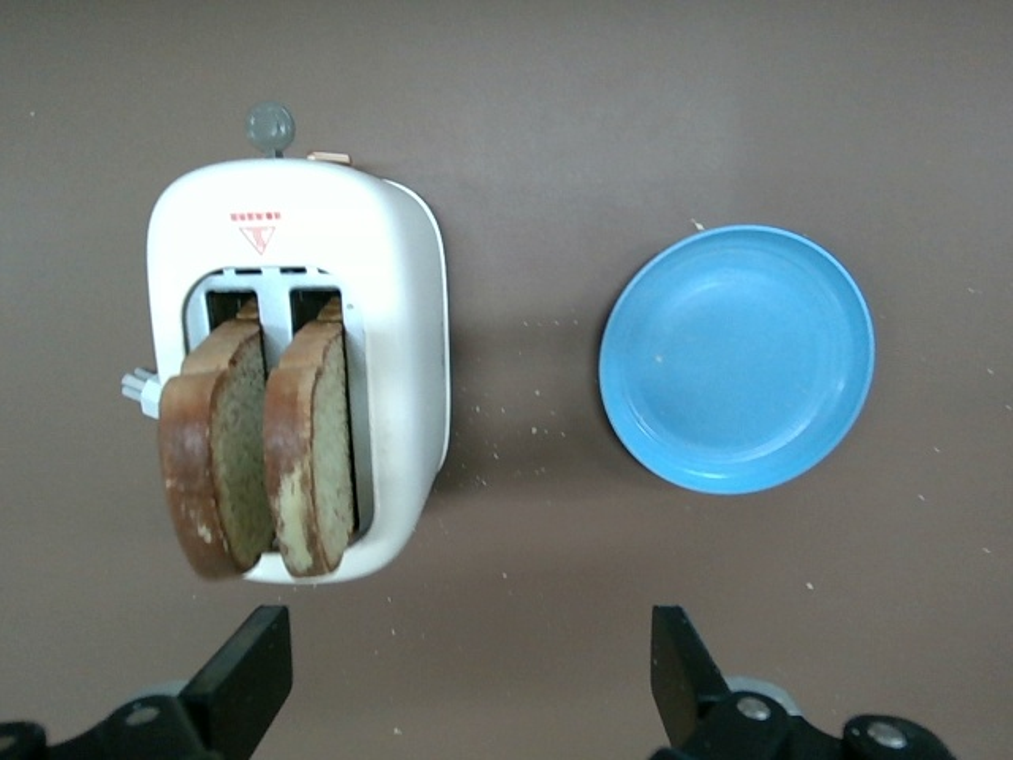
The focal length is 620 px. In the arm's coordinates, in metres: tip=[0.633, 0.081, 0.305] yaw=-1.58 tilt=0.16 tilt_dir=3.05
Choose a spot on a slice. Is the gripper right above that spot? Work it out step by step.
Slice: at (307, 442)
Where the gripper would land: (503, 366)
Offset right in the picture ~ -0.070 m
Offset up in the picture ~ 0.021 m (measured in the arm's xy plane; from this camera angle, the point appears below the landing spot)
Picture right, in the arm's axes = (cos(yaw), sin(yaw)) = (cos(-1.58), sin(-1.58)) = (-0.009, -1.000)
Picture up, in the arm's axes = (-sin(yaw), cos(yaw)) = (1.000, -0.009)
Move = offset right * picture right + offset up * picture up = -0.070 * (-0.009, -1.000) + 0.021 * (1.000, -0.009) = (0.022, 0.070) m
Goal = tip + move = (0.633, 0.081) + (0.022, 0.070) = (0.655, 0.151) m
Distance to move = sqrt(0.022**2 + 0.070**2) = 0.073 m
Lined up (within 0.02 m)? 0.073 >= 0.02, so no
